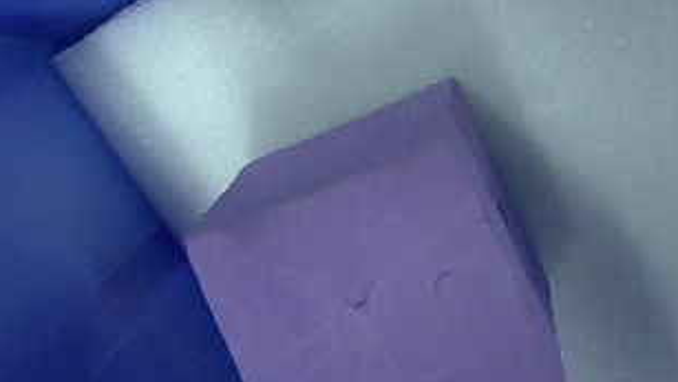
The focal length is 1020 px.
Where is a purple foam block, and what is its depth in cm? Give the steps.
Pixel: (378, 283)
Edge pixels: (232, 356), (520, 234)
Span in pixels = √((520 − 232)² + (356 − 234)²) = 313 px
Actual span ≈ 6.3 cm
Distance = focal length × actual span / span in pixels = 1020 × 6.3 / 313 = 20.5 cm
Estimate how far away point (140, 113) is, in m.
0.268
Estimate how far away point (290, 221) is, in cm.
20.2
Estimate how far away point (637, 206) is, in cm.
25.4
